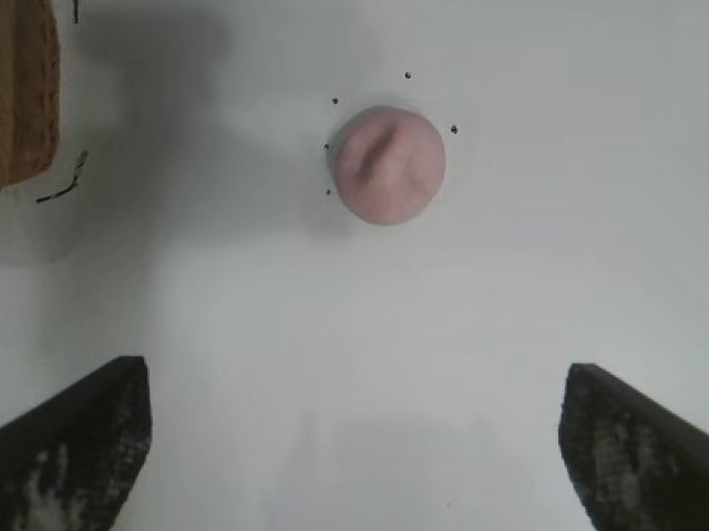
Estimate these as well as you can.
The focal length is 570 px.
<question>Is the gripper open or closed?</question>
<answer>It is open.</answer>
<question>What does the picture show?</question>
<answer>A round pink object sits on a white surface, with two dark gripper fingers at the bottom and part of a brown object at the top left.</answer>
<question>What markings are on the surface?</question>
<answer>There are several small black dots and a few short dark lines on it.</answer>
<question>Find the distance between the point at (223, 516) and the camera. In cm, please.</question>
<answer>30.1</answer>
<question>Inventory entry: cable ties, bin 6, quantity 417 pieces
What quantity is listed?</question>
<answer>417 pieces</answer>
